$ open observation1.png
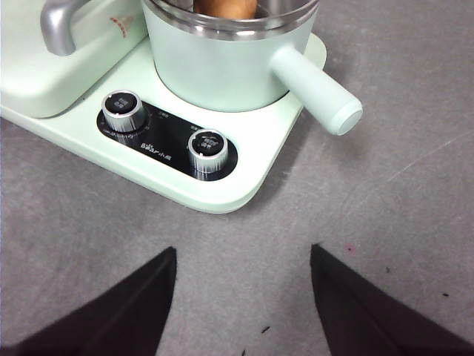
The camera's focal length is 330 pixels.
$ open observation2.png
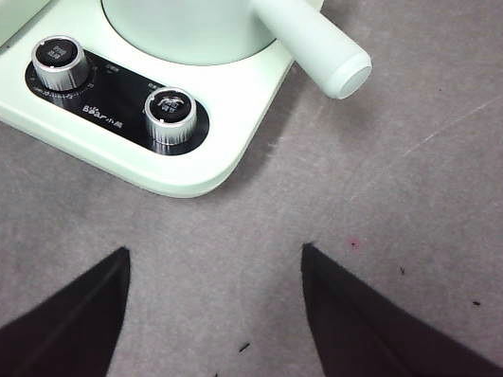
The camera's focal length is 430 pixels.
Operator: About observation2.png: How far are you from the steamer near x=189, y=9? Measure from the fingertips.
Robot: ~19.1 cm.
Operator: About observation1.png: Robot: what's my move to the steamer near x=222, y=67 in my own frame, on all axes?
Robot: Left 1.7 cm, up 5.7 cm, forward 18.3 cm.
